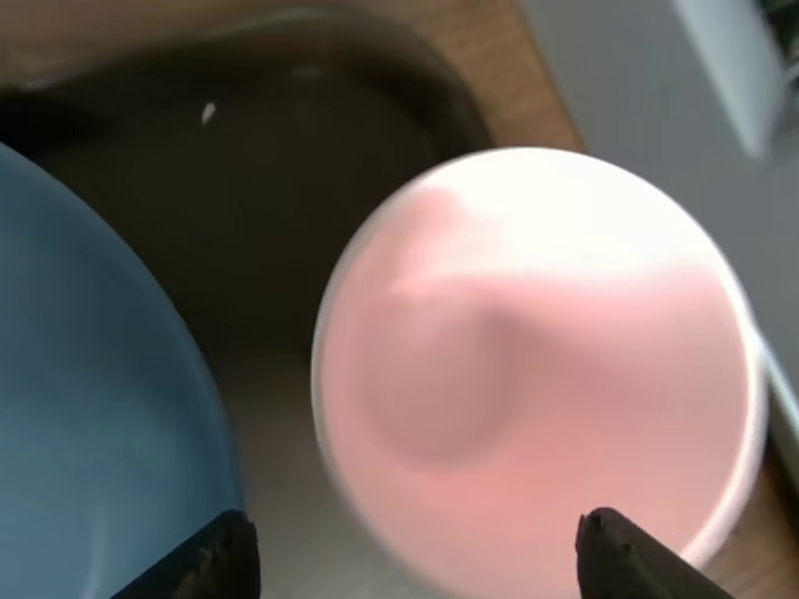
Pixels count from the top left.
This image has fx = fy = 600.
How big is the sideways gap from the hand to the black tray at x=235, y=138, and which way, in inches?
Left: 2 inches.

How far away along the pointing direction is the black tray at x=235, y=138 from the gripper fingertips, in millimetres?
~112 millimetres.

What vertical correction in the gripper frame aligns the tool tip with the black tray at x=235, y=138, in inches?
Up: 2 inches.

